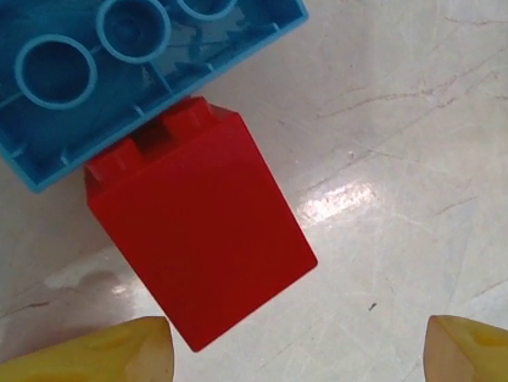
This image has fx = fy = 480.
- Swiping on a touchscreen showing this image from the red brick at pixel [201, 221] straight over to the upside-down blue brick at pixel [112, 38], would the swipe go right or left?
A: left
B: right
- A
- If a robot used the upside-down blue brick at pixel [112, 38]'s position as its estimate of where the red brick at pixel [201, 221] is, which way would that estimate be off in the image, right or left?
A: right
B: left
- B
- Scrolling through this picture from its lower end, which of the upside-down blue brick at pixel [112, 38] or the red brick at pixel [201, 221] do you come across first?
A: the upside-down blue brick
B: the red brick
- B
